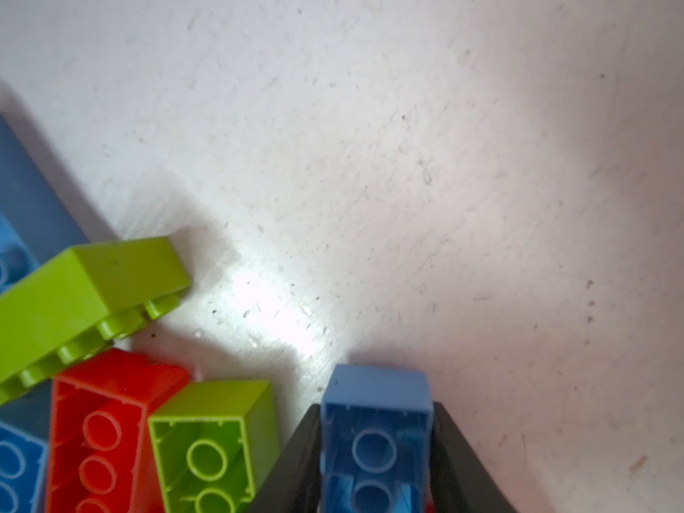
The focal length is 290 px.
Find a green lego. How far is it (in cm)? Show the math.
Pixel: (78, 303)
Opposite edges: (44, 265), (93, 355)
Span in the image = sqrt((93 - 44)^2 + (355 - 265)^2) = 102 px
Actual span: about 2.8 cm
Distance = focal length * actual span / span in the image = 290 * 2.8 / 102 = 8.0 cm
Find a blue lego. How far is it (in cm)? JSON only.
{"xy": [30, 228], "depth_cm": 9.3}
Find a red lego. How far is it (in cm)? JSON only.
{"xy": [107, 394], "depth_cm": 9.0}
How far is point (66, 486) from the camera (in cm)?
9.6
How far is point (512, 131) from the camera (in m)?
0.089
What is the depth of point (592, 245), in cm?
9.2
